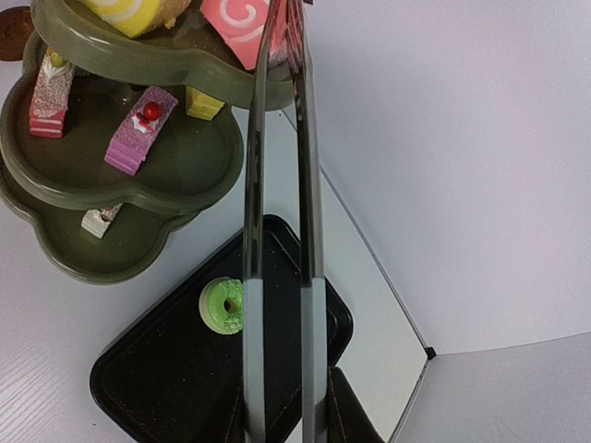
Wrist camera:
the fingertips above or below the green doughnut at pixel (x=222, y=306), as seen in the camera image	Below.
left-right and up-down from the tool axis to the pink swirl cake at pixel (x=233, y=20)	1 inch to the left, then 5 inches up.
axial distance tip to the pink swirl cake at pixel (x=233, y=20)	4 inches.
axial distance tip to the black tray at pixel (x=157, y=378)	5 inches.
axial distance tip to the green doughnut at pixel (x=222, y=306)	8 inches.
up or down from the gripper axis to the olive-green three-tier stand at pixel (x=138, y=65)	Up.
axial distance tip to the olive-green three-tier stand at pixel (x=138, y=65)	3 inches.
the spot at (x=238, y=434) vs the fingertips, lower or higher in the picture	Lower.
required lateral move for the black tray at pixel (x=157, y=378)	Left.
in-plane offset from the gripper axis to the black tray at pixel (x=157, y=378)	Move the gripper 6 inches left and 8 inches down.
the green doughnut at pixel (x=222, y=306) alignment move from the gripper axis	Go 3 inches left and 6 inches down.
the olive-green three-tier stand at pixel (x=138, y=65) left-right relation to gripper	Left.
